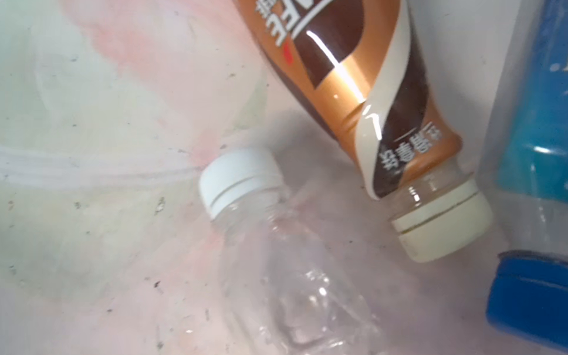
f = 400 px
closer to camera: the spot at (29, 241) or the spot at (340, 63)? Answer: The spot at (340, 63) is nearer.
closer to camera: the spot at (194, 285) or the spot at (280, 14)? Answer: The spot at (280, 14) is nearer.
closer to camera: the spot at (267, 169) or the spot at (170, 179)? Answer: The spot at (267, 169) is nearer.
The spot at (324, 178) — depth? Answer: 18.4 centimetres or so.
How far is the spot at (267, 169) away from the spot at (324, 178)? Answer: 3.4 centimetres or so.
